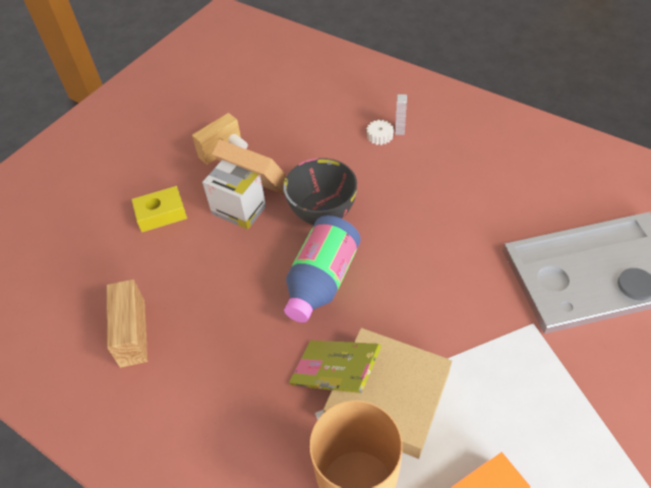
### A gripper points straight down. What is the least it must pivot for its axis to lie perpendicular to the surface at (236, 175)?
0°

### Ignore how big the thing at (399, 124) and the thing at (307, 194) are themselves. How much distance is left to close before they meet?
13.3 cm

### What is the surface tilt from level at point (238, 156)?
25°

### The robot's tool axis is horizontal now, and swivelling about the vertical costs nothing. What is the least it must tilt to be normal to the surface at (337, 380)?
59°

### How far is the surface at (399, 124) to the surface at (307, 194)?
18.2 cm

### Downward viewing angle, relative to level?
53°

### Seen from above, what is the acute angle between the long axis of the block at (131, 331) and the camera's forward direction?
9°

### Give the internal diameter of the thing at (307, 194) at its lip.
9.2 cm

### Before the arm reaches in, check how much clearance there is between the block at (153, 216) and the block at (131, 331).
11.4 cm

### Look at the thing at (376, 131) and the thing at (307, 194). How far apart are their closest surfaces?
10.4 cm

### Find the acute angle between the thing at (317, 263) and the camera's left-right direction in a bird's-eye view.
67°

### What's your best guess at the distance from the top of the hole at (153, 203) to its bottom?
2.0 cm

